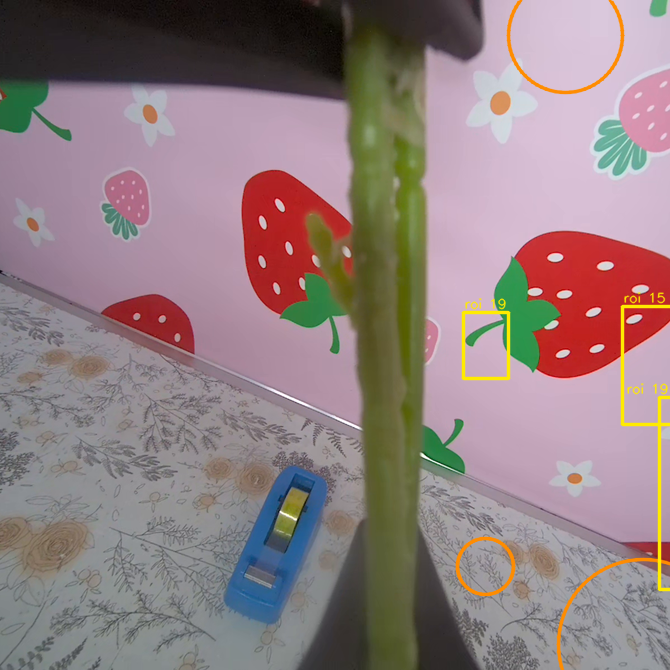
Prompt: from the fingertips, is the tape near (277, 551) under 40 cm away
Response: Yes

